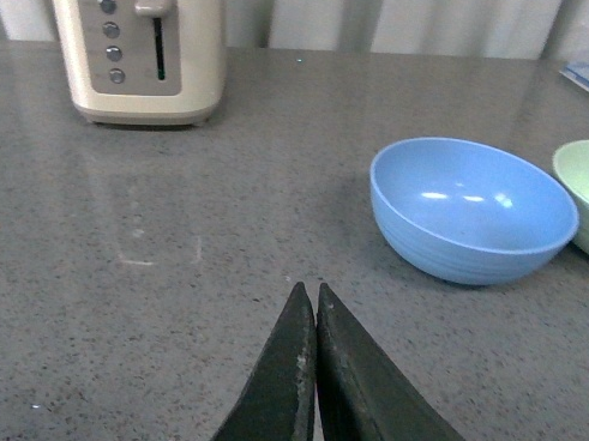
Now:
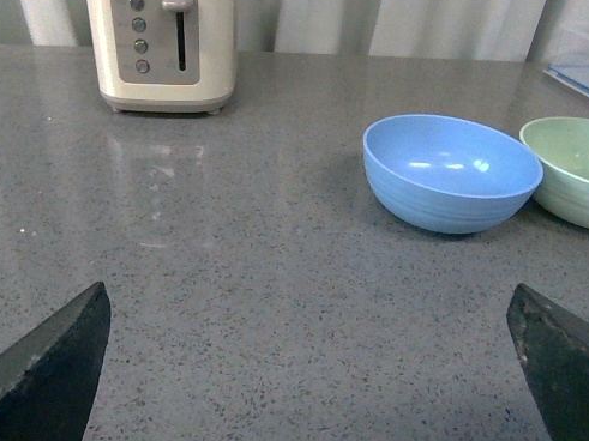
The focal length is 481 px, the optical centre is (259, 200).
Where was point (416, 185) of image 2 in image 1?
[425, 234]
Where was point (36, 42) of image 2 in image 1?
[10, 36]
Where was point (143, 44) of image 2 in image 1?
[116, 52]
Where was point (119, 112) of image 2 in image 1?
[93, 123]
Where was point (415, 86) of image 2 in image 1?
[420, 90]
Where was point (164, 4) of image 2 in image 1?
[138, 8]
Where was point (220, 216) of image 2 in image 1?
[199, 258]
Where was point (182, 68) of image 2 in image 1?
[162, 78]
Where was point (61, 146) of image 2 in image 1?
[26, 167]
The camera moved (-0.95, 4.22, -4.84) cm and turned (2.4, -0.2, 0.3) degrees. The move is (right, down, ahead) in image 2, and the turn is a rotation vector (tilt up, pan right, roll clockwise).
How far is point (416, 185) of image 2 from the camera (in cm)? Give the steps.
Match in image 1: (425, 234)
Lens distortion: small
With the camera's turn undone = (425, 234) rotated by (-2.4, 0.2, -0.3) degrees = (428, 253)
Parallax in y = 253 - 185 = 68 px
Pixels from centre = 253 - 200 = 53 px
Depth = (focal length * move down - pixels from centre * move ahead) / parallax = (481 * 4.22 - 53 * (-4.84)) / 68 = (2029.82 - (-256.52)) / 68 = 2286.34 / 68 = 33.6 cm
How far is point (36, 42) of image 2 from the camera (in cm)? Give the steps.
Match in image 1: (10, 36)
Lens distortion: small
With the camera's turn undone = (10, 36) rotated by (-2.4, 0.2, -0.3) degrees = (15, 60)
Parallax in x = 15 - 36 = -21 px
Pixels from centre = 15 - 259 = -244 px
Depth = (focal length * move right - pixels from centre * move ahead) / parallax = (481 * (-0.95) - (-244) * (-4.84)) / (-21) = (-456.95 - 1180.96) / (-21) = -1637.91 / (-21) = 78.0 cm
